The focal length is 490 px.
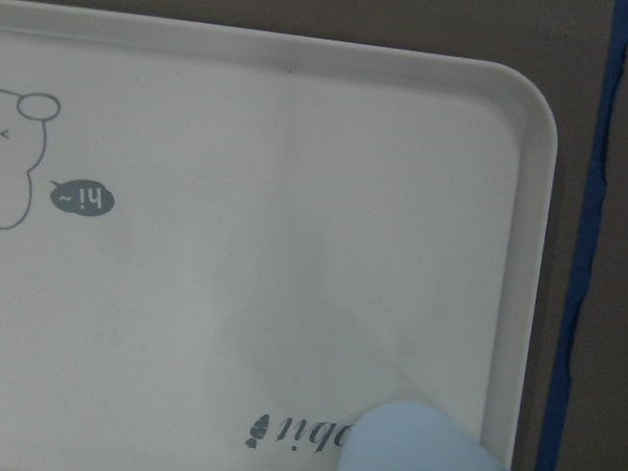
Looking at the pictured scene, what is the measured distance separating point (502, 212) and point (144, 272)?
0.165 metres

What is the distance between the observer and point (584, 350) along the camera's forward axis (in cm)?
22.4

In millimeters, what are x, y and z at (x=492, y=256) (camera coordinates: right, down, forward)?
(81, 10, 221)

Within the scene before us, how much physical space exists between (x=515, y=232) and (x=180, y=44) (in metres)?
0.171

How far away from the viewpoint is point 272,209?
8.70 inches

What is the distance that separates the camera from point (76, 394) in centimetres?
22.4

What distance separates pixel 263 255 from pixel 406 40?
0.382 ft

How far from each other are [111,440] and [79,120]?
14.7 centimetres

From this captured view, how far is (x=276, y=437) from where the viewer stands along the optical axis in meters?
0.225

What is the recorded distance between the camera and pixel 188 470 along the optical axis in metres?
0.225

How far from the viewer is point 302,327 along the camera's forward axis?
0.223 metres

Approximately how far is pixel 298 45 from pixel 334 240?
87 millimetres

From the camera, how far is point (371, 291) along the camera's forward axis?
0.729ft

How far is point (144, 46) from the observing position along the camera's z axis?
0.217 metres

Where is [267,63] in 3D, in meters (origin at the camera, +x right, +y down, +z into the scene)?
(-0.021, -0.077, 0.218)

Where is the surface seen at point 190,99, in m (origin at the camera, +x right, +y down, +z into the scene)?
(-0.055, -0.061, 0.219)

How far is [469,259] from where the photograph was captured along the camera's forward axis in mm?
222

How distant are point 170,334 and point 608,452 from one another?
21.1 centimetres
